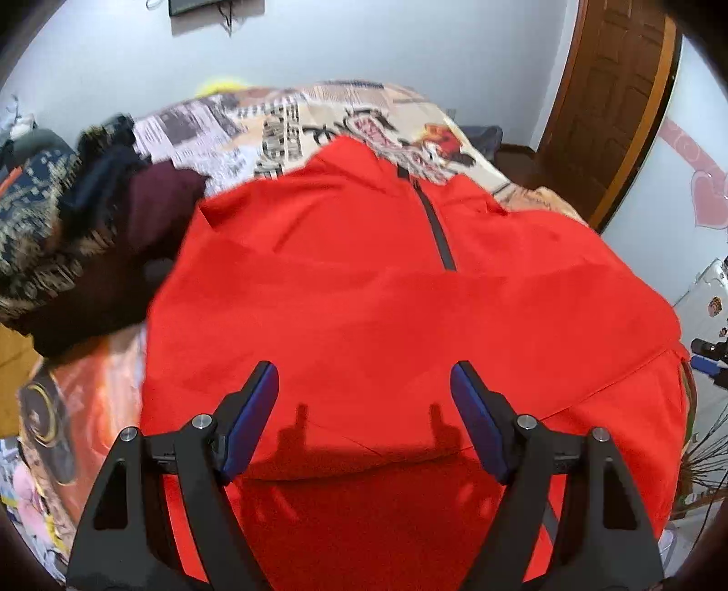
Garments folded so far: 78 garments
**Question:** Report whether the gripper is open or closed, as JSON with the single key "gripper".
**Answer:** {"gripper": "open"}

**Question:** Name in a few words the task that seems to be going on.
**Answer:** Folding a red garment

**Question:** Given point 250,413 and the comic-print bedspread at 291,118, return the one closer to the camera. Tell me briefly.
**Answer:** Should be point 250,413.

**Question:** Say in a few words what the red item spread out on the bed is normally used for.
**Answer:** Wearing to keep warm

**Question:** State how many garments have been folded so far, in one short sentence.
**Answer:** So far, 78 garments have been folded.

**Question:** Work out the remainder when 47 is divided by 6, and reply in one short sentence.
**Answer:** The remainder is 5.

